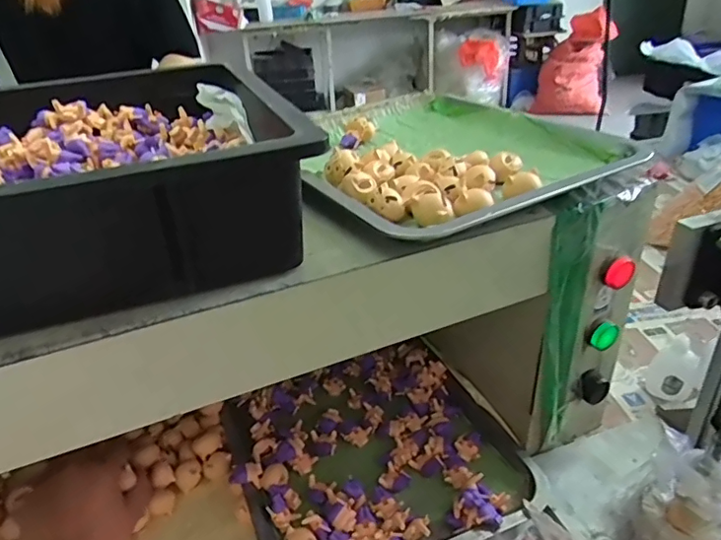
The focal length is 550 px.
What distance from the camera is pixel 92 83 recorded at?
50.0 cm

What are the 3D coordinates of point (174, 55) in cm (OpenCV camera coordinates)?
(-36.0, -41.4, 105.2)

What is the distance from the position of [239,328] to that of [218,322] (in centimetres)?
1.8

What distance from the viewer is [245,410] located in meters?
0.596

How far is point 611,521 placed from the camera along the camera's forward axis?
495 millimetres

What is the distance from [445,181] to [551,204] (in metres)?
0.084

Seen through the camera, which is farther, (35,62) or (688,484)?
(35,62)

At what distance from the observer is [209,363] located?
43.9cm

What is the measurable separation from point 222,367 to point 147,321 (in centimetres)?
12.1

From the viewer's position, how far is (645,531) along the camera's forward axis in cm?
45.6

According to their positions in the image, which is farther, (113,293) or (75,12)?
(75,12)

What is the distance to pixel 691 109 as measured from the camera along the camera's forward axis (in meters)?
1.150

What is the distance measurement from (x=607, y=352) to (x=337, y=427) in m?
0.276

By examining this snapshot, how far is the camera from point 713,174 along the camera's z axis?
0.815 meters

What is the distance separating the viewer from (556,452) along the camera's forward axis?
563 millimetres

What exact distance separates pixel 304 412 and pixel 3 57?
35.99 inches

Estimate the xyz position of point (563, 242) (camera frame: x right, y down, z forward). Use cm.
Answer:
(16.0, -2.1, 44.1)

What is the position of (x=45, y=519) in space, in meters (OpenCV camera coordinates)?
(-0.253, 0.201, 0.434)

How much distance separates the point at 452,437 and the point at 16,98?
20.76 inches

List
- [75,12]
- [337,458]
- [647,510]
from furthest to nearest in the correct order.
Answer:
[75,12]
[337,458]
[647,510]

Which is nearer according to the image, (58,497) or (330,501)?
(58,497)

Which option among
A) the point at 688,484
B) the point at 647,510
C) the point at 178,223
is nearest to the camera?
the point at 178,223

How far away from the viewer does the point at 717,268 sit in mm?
348
